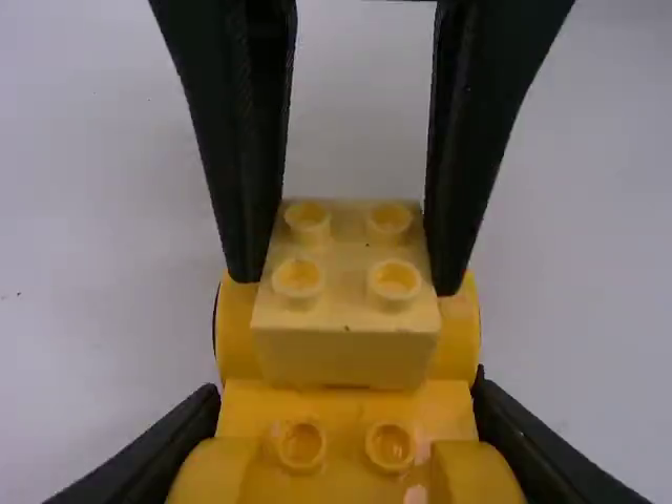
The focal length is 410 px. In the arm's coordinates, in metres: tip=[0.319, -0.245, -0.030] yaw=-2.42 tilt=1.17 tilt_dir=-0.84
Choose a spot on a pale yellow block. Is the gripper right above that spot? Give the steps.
Pale yellow block: at (347, 342)
Going straight down, the gripper lands at: (347, 404)
Gap right in the image ≈ 0.002 m
Gap up in the image ≈ -0.001 m
Image right, in the arm's axes = (cos(yaw), sin(yaw)) = (cos(-2.42), sin(-2.42)) = (-0.751, -0.661)
Image up, in the arm's axes = (-sin(yaw), cos(yaw)) = (0.661, -0.751)
Move = gap right * image right + gap up * image up = 0.002 * (-0.751, -0.661) + (-0.001) * (0.661, -0.751) = (-0.002, -0.001) m
Target = tip + move = (0.319, -0.245) + (-0.002, -0.001) = (0.317, -0.246) m
Length of the move = sqrt((-0.002)^2 + (-0.001)^2) = 0.002 m
Lined up (within 0.02 m)? 0.002 < 0.02, so yes
